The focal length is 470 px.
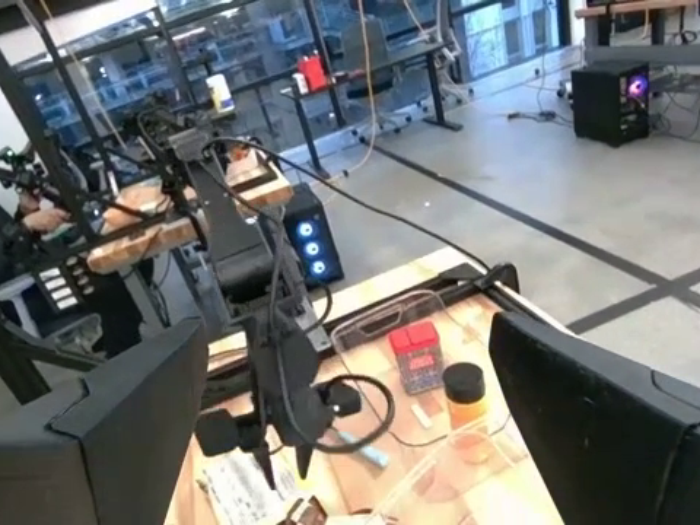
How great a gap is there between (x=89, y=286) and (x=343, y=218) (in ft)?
6.73

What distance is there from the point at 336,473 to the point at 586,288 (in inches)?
74.21

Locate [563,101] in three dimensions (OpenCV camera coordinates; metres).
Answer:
(1.904, -1.445, 4.377)

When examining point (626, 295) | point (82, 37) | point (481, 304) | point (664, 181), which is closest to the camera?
point (481, 304)

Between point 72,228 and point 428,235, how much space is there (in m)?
1.94

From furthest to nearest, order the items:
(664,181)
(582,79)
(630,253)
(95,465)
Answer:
(582,79), (664,181), (630,253), (95,465)

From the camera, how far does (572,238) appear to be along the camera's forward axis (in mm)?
2547

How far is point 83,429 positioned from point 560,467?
0.08 m

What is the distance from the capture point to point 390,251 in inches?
113.46

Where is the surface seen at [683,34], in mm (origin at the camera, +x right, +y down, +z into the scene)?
(2100, -1444, 3133)

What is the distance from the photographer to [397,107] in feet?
16.66

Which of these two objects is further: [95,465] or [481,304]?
[481,304]

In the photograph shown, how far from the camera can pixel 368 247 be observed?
301.3 cm

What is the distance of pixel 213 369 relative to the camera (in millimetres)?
828

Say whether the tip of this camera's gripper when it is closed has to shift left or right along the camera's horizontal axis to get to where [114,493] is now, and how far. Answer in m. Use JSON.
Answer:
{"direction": "left", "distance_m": 0.036}

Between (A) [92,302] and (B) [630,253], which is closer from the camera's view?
(A) [92,302]

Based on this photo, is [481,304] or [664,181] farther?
[664,181]

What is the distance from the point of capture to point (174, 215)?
1.77m

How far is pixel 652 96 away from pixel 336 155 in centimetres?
273.6

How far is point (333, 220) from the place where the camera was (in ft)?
11.55

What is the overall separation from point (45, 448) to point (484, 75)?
5.66m

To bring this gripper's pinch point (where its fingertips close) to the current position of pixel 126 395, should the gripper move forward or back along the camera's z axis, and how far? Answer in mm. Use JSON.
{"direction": "back", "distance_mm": 42}

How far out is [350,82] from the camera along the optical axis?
4.55 m

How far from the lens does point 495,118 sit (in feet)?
15.48

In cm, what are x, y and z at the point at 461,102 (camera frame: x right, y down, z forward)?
(122.5, -177.2, 535.2)

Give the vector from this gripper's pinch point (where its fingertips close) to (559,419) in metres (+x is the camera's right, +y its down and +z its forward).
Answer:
(0.034, 0.010, -0.023)

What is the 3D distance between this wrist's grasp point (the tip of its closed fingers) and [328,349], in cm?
70.6
